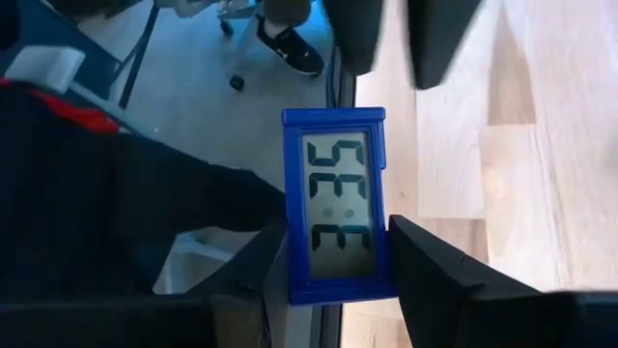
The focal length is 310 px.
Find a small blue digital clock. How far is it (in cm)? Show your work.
Position in the image: (333, 136)
Edge pixels: (334, 109), (342, 300)
Size in pixels = √((342 − 334)² + (300 − 109)²) = 191 px
Real size ≈ 6.1 cm
Distance = focal length × real size / size in pixels = 310 × 6.1 / 191 = 9.9 cm
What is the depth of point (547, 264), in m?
0.190
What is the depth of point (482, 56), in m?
0.251
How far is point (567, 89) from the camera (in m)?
0.221
